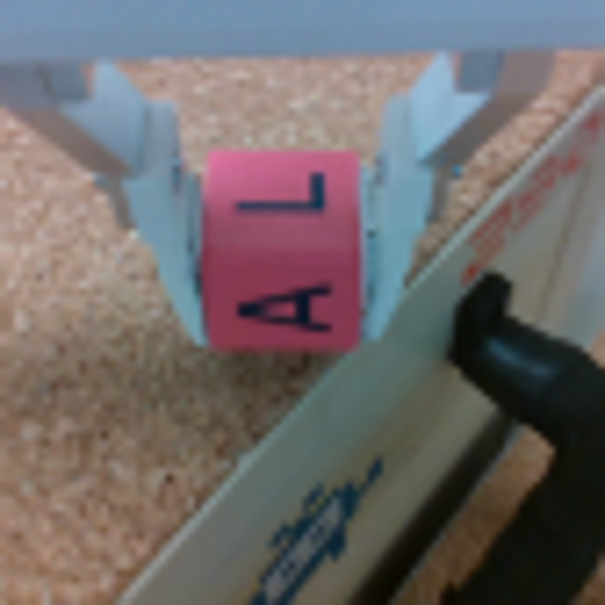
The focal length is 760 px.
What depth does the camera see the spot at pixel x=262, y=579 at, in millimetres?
About 244 mm from the camera.

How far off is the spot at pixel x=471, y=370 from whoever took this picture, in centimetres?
I'd estimate 27.2 cm.

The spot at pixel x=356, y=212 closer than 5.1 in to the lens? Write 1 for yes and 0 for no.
0

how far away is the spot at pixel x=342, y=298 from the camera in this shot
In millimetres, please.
172 mm or so.

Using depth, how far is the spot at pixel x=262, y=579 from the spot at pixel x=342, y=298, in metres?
About 0.117 m.

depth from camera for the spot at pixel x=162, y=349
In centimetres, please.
19.8 cm or so.

